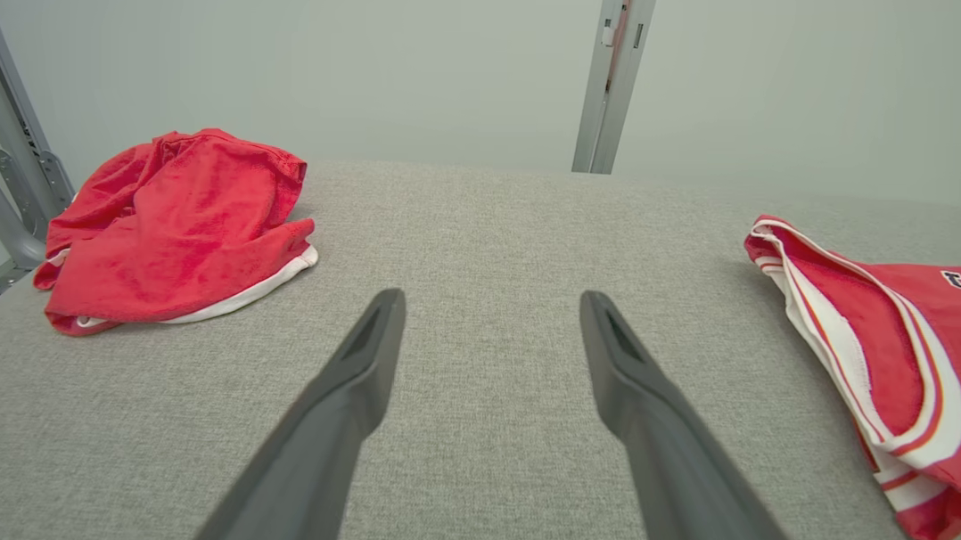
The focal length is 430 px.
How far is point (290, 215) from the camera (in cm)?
36.1
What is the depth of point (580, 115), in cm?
74.6
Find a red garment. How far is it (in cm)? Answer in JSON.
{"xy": [176, 244], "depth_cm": 26.5}
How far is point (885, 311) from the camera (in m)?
0.250
